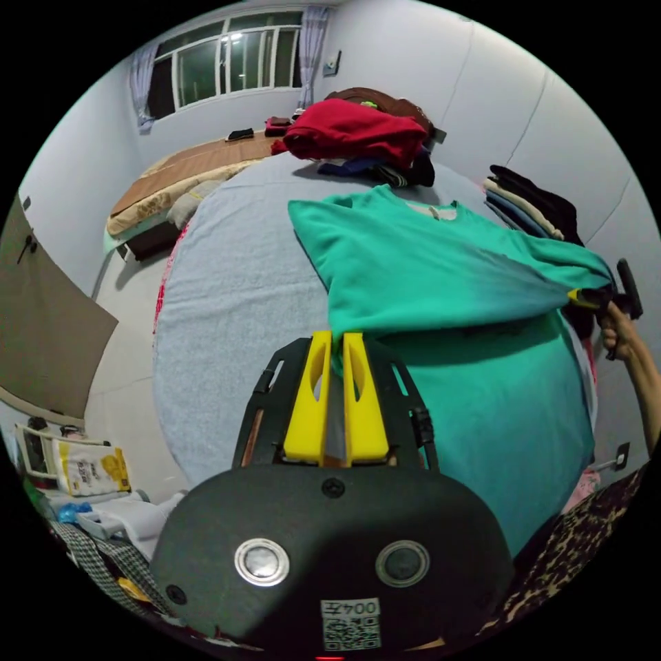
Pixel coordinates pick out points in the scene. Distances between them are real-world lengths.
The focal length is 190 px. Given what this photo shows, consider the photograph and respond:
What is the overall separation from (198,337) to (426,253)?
0.362 m

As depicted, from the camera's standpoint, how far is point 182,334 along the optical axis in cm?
20.5

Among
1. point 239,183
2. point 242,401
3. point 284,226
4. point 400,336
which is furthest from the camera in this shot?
point 239,183

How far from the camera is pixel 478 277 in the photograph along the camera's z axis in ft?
0.923

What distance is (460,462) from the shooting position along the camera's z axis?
0.176 m

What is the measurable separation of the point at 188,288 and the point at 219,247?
88mm

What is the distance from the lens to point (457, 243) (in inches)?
12.60

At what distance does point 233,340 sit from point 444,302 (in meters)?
0.283

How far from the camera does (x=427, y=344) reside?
231 millimetres

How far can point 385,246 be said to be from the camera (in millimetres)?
278

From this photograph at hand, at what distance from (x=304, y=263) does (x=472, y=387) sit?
0.961 feet

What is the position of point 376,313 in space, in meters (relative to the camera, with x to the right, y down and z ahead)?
(0.051, -0.028, 0.224)

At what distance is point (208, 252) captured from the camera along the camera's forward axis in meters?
0.261

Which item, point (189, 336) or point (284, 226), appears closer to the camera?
point (189, 336)

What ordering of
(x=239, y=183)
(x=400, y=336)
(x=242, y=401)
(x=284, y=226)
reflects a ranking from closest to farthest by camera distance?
1. (x=242, y=401)
2. (x=400, y=336)
3. (x=284, y=226)
4. (x=239, y=183)

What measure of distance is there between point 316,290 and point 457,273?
0.239 metres

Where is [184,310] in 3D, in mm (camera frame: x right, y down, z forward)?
(-202, -36, 218)

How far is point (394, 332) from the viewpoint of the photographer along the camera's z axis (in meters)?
0.228

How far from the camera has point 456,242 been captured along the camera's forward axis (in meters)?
0.321

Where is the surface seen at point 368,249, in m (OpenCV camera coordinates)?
(0.051, -0.128, 0.264)

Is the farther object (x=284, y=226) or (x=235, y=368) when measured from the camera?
(x=284, y=226)

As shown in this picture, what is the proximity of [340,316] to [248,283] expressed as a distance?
0.451ft
